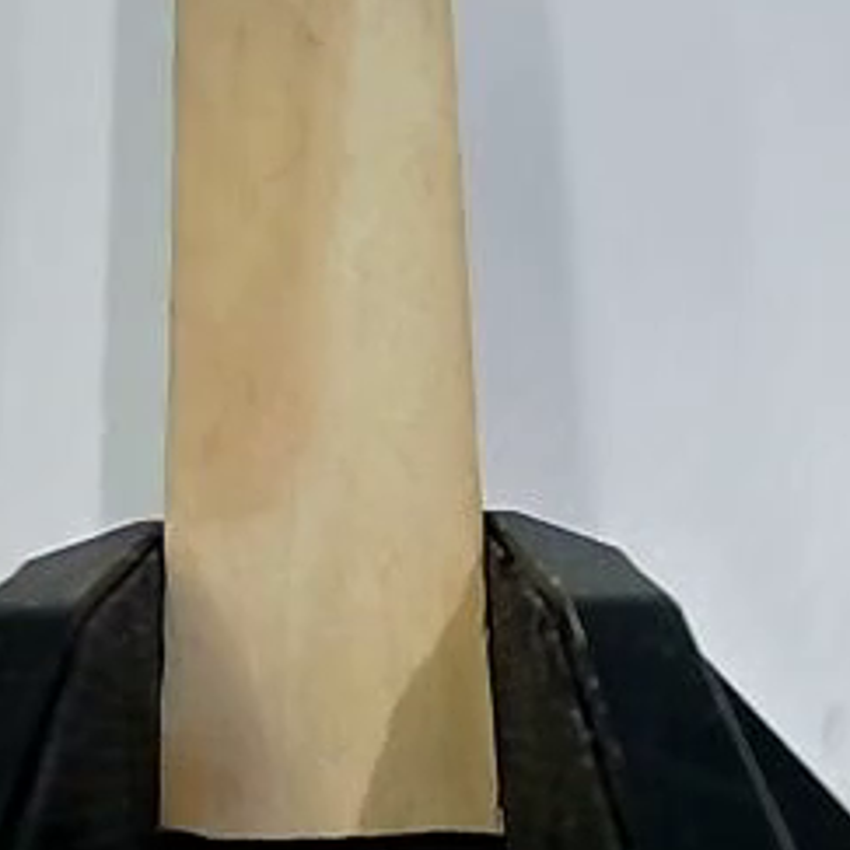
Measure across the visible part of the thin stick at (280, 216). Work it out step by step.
Actual size ≈ 3.0 cm
Edge pixels: (173, 216), (463, 216)
Apparent size = 463 - 173 = 290 px
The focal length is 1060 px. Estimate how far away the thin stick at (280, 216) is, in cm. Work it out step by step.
Depth = focal length × actual size / apparent size = 1060 × 3.0 / 290 = 11.0 cm
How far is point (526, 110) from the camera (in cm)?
14.4
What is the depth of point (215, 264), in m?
0.107
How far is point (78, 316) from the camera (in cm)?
13.7
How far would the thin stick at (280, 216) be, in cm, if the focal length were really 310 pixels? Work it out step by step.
Depth = focal length × actual size / apparent size = 310 × 3.0 / 290 = 3.2 cm
